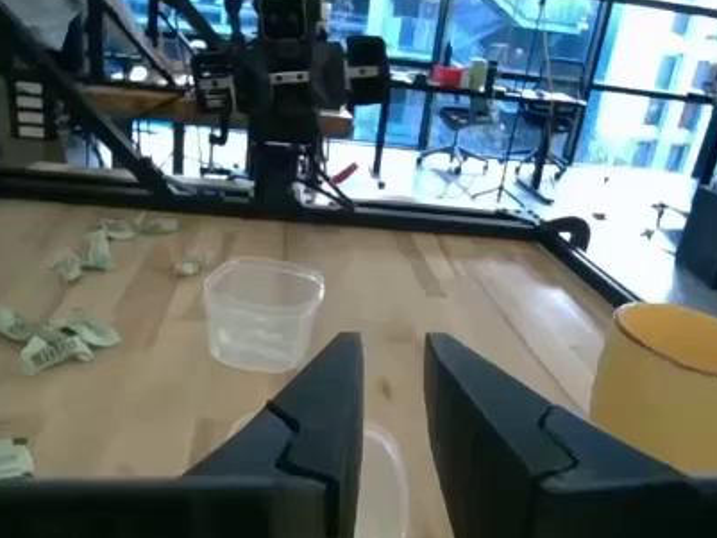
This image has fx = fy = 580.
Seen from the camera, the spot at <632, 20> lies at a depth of 170.5 in.
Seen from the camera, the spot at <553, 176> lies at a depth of 178.9 in.
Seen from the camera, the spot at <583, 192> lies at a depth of 178.2 in.
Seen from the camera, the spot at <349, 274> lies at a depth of 24.2 in.
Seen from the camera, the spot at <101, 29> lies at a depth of 72.8 in.
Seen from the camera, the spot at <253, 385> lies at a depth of 16.0 in.
